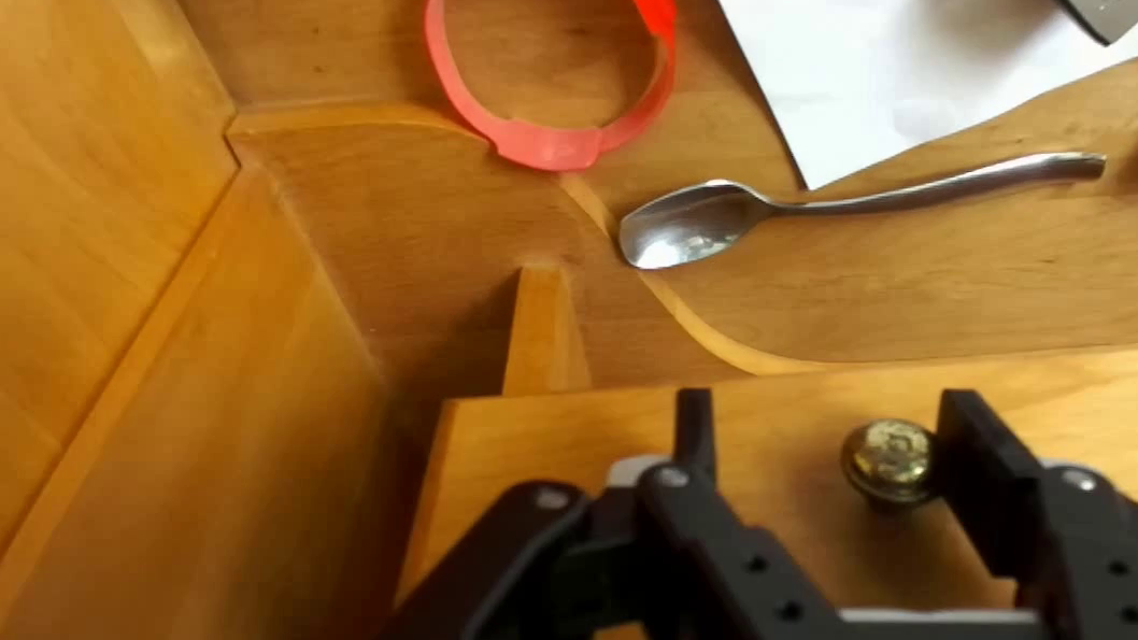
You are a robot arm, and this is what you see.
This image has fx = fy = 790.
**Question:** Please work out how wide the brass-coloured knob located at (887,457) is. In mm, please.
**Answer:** 18 mm

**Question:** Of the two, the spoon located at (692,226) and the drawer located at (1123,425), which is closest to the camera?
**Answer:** the drawer

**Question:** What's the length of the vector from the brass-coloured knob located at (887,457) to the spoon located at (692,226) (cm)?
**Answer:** 20 cm

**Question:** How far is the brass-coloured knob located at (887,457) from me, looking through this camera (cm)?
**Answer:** 16 cm

